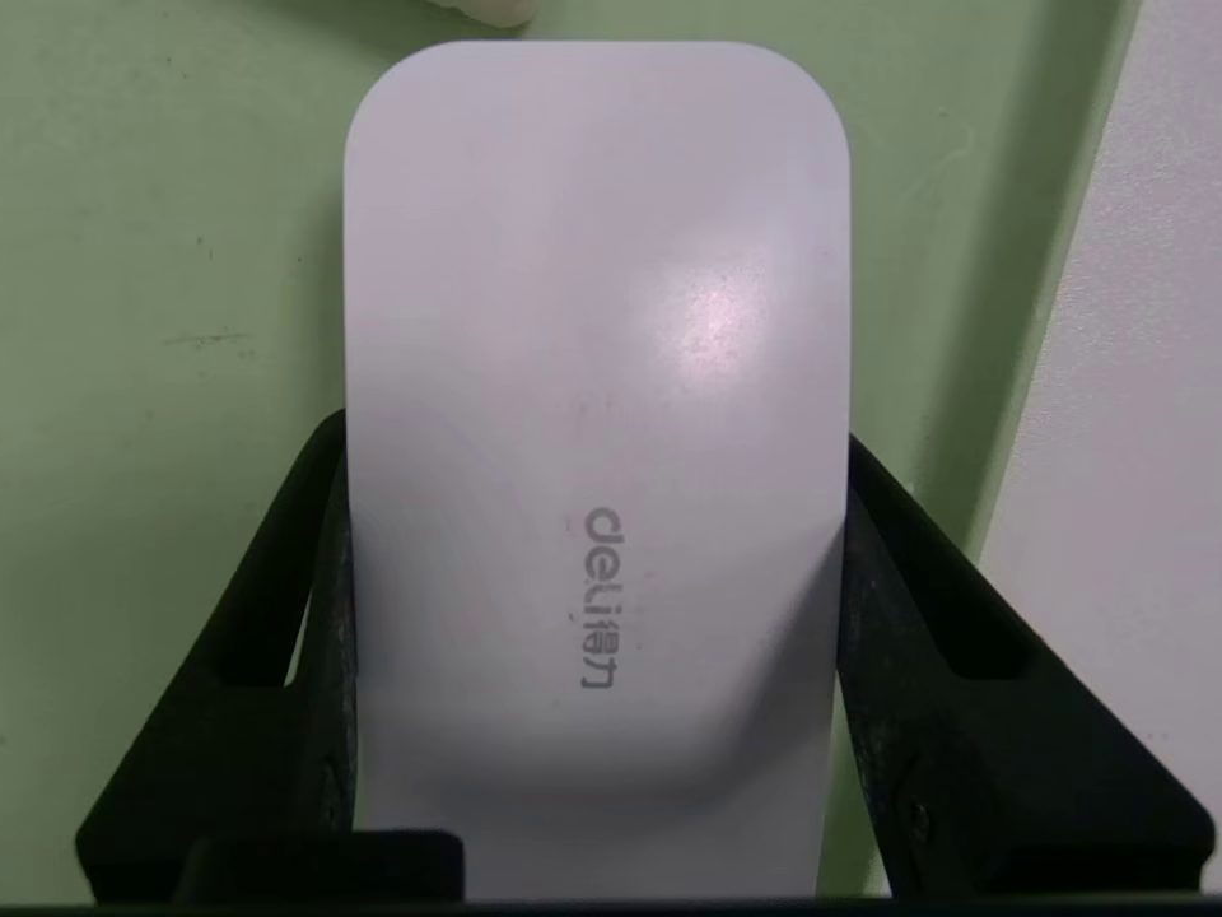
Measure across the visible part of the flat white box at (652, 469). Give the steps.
Actual size ≈ 6.5 cm
Edge pixels: (348, 469), (847, 469)
Size in the image = 847 − 348 = 499 px
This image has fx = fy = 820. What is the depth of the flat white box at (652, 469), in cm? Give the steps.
Distance = focal length × actual size / size in the image = 820 × 6.5 / 499 = 10.7 cm
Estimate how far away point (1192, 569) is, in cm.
13.8
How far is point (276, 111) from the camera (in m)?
0.127
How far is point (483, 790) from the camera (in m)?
0.114
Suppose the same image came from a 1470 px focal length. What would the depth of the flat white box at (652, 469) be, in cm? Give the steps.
Distance = focal length × actual size / size in the image = 1470 × 6.5 / 499 = 19.1 cm
